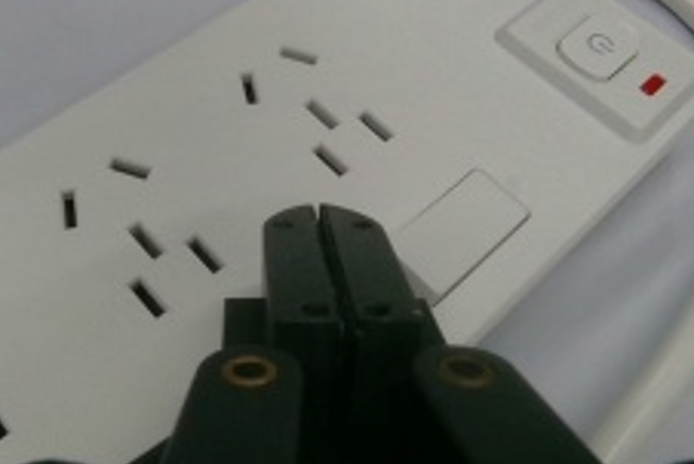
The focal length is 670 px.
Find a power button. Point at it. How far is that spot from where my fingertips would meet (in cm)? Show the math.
Where the fingertips would meet: pixel (306, 272), depth ≈ 11.4 cm
Power button: pixel (600, 47), depth ≈ 14.3 cm
Ahead = object depth - fingertip depth = 14.3 - 11.4 = 2.9 cm
Right of the fingertips ≈ 6.6 cm
Down from the fingertips ≈ -4.6 cm
Straight-line distance = √(ahead² + right² + down²) = √(2.9² + 6.6² + (-4.6)²) = 8.6 cm
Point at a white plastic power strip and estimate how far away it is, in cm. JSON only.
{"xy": [431, 87], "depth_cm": 13.9}
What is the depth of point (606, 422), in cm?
13.3
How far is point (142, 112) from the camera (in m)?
0.134
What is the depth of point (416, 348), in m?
0.078
